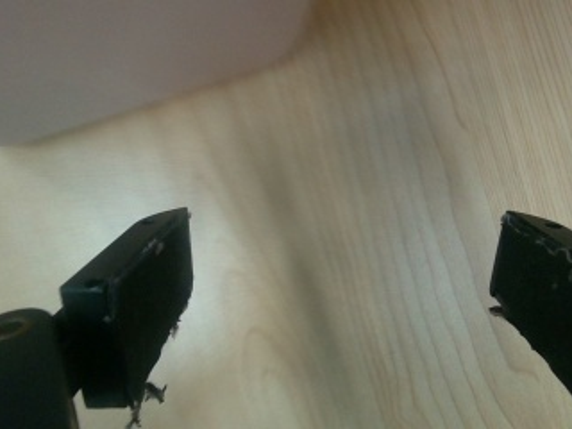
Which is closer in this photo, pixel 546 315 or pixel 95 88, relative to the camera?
pixel 546 315

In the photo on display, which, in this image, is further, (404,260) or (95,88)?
(404,260)

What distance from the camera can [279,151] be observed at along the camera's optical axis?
0.184m

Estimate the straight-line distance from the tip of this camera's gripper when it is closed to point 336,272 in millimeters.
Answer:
82

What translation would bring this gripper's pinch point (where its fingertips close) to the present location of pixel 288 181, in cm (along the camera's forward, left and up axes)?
(7.4, 1.2, 2.2)

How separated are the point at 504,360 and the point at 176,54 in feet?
0.730

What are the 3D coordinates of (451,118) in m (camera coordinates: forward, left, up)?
(0.189, -0.082, 0.048)

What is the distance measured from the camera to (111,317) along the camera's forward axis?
6.4 centimetres

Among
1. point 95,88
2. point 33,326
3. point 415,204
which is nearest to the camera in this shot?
point 33,326

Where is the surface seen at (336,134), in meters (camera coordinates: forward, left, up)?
(0.186, -0.025, 0.038)

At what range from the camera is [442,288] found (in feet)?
0.638

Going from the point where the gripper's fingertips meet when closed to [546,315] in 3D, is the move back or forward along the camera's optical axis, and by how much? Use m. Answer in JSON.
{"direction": "back", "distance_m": 0.035}

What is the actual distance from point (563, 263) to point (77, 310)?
87 mm

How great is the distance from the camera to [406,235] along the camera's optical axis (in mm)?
191

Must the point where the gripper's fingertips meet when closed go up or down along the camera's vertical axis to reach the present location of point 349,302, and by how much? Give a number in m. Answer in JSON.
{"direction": "down", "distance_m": 0.037}

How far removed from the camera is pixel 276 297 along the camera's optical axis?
0.189 m

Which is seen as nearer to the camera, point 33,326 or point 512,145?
point 33,326

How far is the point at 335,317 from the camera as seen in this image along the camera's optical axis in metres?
0.191

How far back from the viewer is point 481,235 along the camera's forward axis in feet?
0.637

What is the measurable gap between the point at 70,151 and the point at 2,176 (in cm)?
3.1

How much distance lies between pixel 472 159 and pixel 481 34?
0.062 m

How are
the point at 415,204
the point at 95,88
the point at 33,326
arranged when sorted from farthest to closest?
the point at 415,204
the point at 95,88
the point at 33,326

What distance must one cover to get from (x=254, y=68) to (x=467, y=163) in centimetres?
11.4

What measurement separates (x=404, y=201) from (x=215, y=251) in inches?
3.75

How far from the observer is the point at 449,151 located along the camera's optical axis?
0.190 m

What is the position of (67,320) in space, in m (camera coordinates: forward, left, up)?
(0.064, 0.035, -0.017)

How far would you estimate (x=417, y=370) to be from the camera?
0.196m
